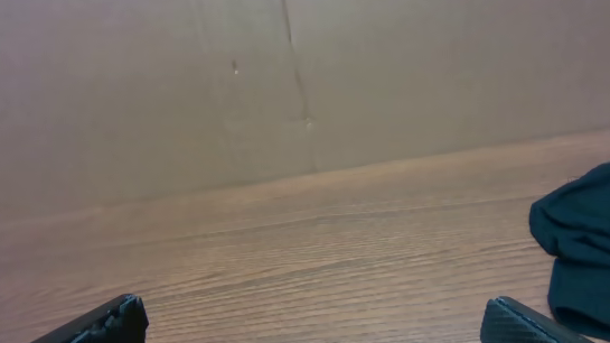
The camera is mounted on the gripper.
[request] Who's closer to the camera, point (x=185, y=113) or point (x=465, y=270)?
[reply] point (x=465, y=270)
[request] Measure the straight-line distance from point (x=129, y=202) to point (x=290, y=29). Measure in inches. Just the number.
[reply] 18.1
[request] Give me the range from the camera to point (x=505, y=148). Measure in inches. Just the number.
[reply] 22.7
